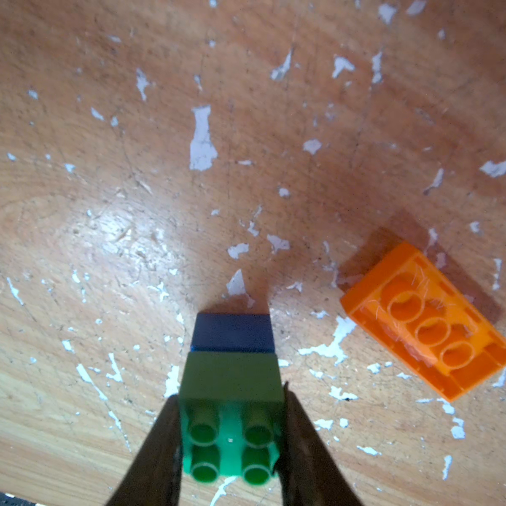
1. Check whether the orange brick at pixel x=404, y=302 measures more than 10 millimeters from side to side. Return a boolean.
true
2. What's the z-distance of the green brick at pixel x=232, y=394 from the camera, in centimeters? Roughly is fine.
The camera is 8 centimeters from the green brick at pixel x=232, y=394.
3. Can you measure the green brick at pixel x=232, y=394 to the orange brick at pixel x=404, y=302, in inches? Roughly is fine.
approx 3 inches
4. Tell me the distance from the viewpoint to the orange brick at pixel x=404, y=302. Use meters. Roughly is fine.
0.10 meters or so.
